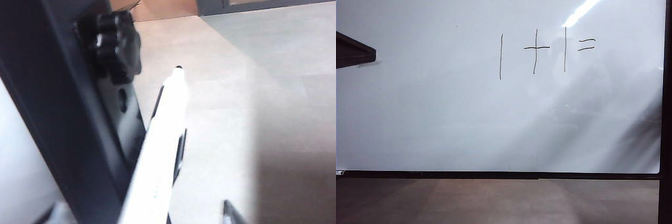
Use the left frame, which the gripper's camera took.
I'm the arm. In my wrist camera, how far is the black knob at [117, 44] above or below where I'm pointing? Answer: Go 0.048 m up.
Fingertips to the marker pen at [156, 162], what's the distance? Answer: My estimate: 0.015 m.
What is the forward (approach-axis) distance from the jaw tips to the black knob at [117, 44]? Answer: 0.017 m in the pointing direction.
